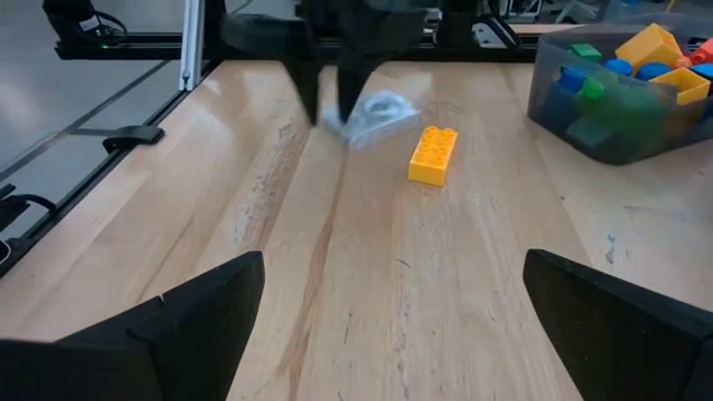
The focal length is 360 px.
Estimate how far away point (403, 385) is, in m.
0.20
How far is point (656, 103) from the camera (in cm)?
28.7
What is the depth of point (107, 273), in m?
0.26
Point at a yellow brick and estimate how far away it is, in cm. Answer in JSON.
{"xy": [432, 154], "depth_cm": 32.4}
